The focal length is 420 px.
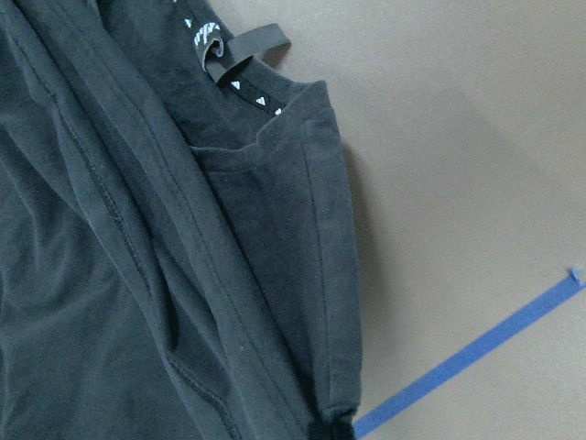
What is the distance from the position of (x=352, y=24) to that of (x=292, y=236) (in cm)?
13.7

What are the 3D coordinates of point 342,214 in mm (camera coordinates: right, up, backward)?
(23, 2, -197)

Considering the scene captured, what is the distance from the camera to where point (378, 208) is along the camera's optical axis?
0.825 ft

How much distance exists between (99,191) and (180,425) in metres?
0.152

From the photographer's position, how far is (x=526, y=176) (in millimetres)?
232

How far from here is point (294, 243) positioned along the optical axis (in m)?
0.207

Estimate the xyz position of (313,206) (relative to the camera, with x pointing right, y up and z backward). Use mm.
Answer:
(9, 6, -199)

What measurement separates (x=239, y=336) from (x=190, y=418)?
0.104m

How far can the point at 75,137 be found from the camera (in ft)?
0.849

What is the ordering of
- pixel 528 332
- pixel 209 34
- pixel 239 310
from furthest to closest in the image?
pixel 209 34, pixel 528 332, pixel 239 310

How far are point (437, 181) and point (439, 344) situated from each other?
9.4cm

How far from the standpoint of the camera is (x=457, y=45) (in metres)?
0.239

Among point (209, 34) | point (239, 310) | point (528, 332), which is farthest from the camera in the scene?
point (209, 34)

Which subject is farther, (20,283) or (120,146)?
(20,283)

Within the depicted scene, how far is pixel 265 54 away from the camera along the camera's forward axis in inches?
10.40

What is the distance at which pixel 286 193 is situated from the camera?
0.215 metres

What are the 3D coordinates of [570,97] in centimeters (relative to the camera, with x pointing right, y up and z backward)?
(14.8, 6.5, -22.6)

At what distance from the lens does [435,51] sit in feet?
0.792

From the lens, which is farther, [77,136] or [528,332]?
[77,136]

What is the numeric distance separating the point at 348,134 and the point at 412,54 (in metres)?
0.058

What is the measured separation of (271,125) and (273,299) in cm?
9.1

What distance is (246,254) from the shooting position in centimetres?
22.4

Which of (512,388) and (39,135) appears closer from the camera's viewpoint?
(512,388)
